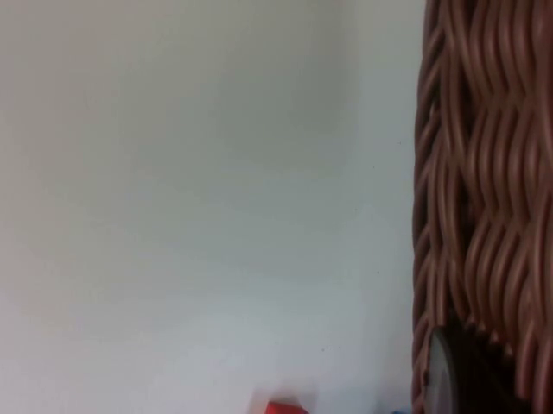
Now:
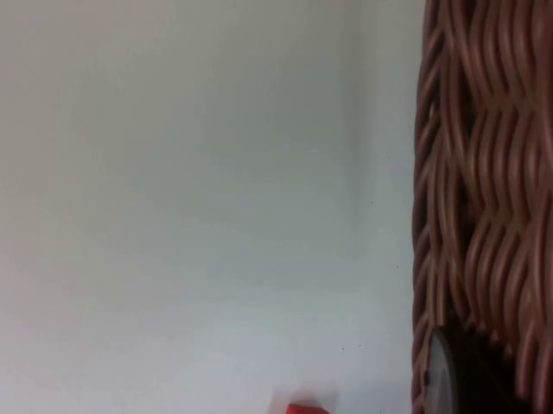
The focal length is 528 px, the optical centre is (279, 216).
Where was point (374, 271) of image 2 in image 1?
[356, 275]
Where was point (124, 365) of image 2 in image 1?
[110, 357]
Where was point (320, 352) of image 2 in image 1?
[302, 352]
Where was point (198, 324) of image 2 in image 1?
[183, 320]
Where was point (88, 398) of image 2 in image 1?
[73, 389]
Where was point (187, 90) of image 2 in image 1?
[179, 95]
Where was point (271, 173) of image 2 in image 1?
[259, 177]
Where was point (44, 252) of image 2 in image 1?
[36, 244]
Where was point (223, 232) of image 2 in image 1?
[210, 232]
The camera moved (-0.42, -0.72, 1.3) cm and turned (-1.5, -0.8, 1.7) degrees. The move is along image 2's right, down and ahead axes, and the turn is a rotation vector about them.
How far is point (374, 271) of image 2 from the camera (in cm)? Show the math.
In image 1: (356, 275)
Lens distortion: small
With the camera's turn undone = (356, 275) rotated by (1.5, 0.8, -1.7) degrees = (365, 259)
Shift in y = 259 - 271 = -12 px
Pixels from centre = 259 - 216 = 43 px
Depth = (focal length × move down - pixels from centre × move ahead) / shift = (528 × (-0.72) - 43 × 1.3) / (-12) = (-380.16 - 55.9) / (-12) = -436.06 / (-12) = 36.3 cm
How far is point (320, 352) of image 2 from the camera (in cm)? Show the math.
In image 1: (302, 352)
Lens distortion: small
With the camera's turn undone = (302, 352) rotated by (1.5, 0.8, -1.7) degrees = (313, 337)
Shift in y = 337 - 352 = -15 px
Pixels from centre = 337 - 216 = 121 px
Depth = (focal length × move down - pixels from centre × move ahead) / shift = (528 × (-0.72) - 121 × 1.3) / (-15) = (-380.16 - 157.3) / (-15) = -537.46 / (-15) = 35.8 cm
